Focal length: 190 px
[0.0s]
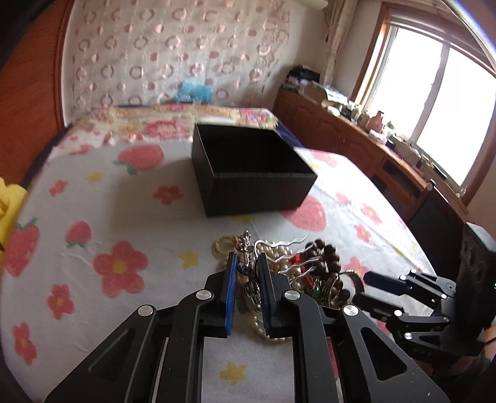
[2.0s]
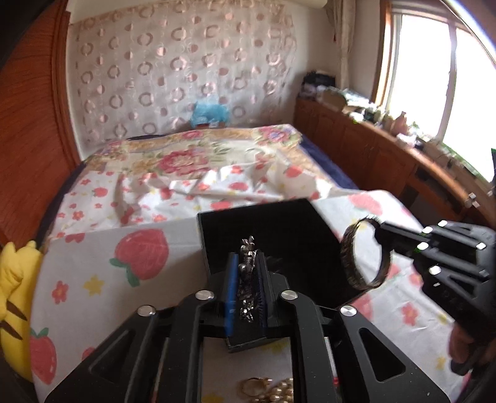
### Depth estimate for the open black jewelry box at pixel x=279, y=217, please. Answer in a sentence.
The camera is separated from the open black jewelry box at pixel x=279, y=217 by 8.4 in.

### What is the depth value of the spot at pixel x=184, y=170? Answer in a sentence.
In camera coordinates, the spot at pixel x=184, y=170 has a depth of 34.0 in.

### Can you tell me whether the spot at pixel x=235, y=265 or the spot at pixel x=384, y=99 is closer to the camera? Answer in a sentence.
In the comparison between the spot at pixel x=235, y=265 and the spot at pixel x=384, y=99, the closer to the camera is the spot at pixel x=235, y=265.

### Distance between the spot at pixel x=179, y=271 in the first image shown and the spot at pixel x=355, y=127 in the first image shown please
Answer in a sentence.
The actual distance between the spot at pixel x=179, y=271 in the first image shown and the spot at pixel x=355, y=127 in the first image shown is close to 63.7 in.

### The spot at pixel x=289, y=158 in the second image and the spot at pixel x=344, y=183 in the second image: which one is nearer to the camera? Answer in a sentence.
Between the spot at pixel x=289, y=158 in the second image and the spot at pixel x=344, y=183 in the second image, the one that comes first in depth is the spot at pixel x=344, y=183 in the second image.

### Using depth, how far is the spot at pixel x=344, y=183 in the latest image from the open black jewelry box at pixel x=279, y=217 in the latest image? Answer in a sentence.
The distance separating the spot at pixel x=344, y=183 in the latest image and the open black jewelry box at pixel x=279, y=217 in the latest image is roughly 32.8 in.

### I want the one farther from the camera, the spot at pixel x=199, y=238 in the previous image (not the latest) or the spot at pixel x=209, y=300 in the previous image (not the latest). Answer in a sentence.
Measured from the camera, the farther of the spot at pixel x=199, y=238 in the previous image (not the latest) and the spot at pixel x=209, y=300 in the previous image (not the latest) is the spot at pixel x=199, y=238 in the previous image (not the latest).

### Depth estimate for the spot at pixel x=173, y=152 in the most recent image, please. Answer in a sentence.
In camera coordinates, the spot at pixel x=173, y=152 in the most recent image has a depth of 39.8 in.

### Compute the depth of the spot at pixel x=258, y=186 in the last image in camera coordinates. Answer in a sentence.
The distance from the camera to the spot at pixel x=258, y=186 in the last image is 30.5 in.

